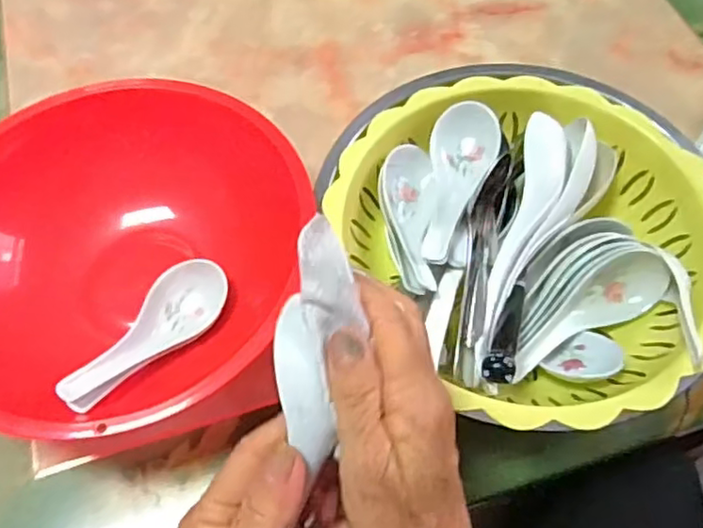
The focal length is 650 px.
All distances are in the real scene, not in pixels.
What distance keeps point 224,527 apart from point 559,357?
0.802 ft

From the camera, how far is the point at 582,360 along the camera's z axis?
410 millimetres

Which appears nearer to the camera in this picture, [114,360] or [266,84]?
[114,360]

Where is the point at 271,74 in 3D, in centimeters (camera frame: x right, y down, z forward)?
(-6.9, -16.4, 56.5)

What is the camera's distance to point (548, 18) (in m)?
0.589

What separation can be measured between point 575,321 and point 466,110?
15.9 cm

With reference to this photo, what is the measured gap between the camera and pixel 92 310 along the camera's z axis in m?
0.436

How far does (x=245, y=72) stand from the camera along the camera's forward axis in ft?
1.862

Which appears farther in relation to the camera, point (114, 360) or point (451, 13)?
point (451, 13)

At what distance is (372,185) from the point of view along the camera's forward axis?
1.484ft

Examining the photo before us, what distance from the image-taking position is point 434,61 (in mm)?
571

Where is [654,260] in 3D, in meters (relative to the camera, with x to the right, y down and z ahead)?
(0.194, -0.002, 0.417)

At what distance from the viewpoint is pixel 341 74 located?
0.566 meters

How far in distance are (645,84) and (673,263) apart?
20.2 cm

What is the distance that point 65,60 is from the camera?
1.918 ft

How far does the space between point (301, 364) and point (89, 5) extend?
0.505m

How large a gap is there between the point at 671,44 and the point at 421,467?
481mm

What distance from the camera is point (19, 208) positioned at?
41.6 cm

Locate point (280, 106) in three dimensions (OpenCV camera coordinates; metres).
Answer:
(-0.060, -0.132, 0.546)

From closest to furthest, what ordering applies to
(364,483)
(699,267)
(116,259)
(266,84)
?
(364,483)
(699,267)
(116,259)
(266,84)

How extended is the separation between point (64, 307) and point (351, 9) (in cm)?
37.4

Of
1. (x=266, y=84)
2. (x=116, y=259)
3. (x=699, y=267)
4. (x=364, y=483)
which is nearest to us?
(x=364, y=483)

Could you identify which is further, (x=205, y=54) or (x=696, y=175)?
(x=205, y=54)
